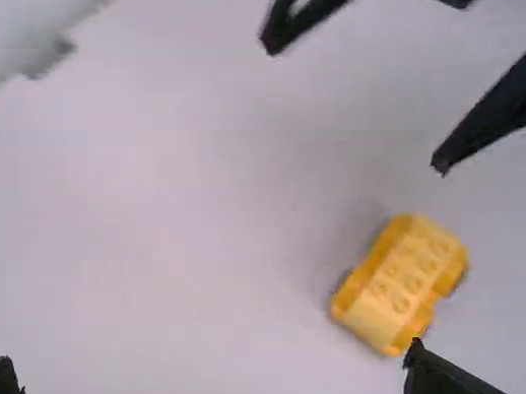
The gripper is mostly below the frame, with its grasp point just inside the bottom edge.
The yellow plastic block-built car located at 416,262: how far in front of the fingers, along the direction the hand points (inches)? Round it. 6 in in the pointing direction.
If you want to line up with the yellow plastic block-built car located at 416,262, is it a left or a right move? The yellow plastic block-built car located at 416,262? right.
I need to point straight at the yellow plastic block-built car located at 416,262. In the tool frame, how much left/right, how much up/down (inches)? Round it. Move 5 in right and 2 in down.
